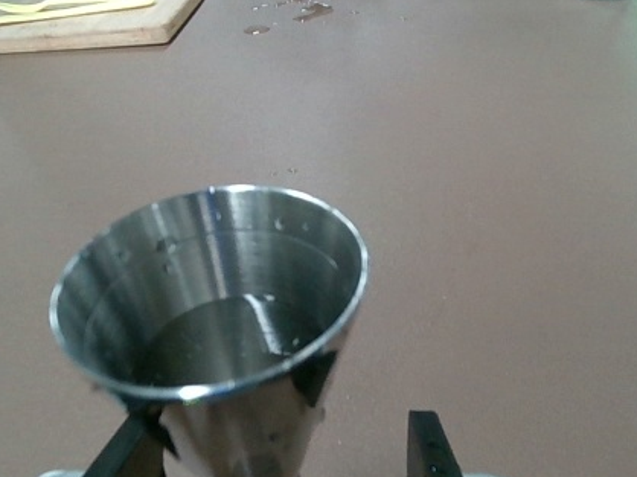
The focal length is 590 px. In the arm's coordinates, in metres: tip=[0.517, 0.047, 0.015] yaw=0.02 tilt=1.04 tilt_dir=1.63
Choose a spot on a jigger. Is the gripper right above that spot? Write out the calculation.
Jigger: at (212, 296)
Where the gripper would land: (285, 433)
Offset right in the image ≈ -0.005 m
Offset up in the image ≈ -0.014 m (measured in the arm's xy plane; from this camera angle, the point appears above the landing spot)
Image right, in the arm's axes = (cos(yaw), sin(yaw)) = (cos(0.02), sin(0.02)) = (1.000, 0.020)
Image up, in the arm's axes = (-sin(yaw), cos(yaw)) = (-0.020, 1.000)
Move = offset right × image right + offset up × image up = -0.005 × (1.000, 0.020) + (-0.014) × (-0.020, 1.000) = (-0.005, -0.014) m
Target = tip + move = (0.517, 0.047) + (-0.005, -0.014) = (0.512, 0.033) m
Distance to move = √((-0.005)² + (-0.014)²) = 0.015 m
Lined up (within 0.02 m)? 0.015 < 0.02, so yes
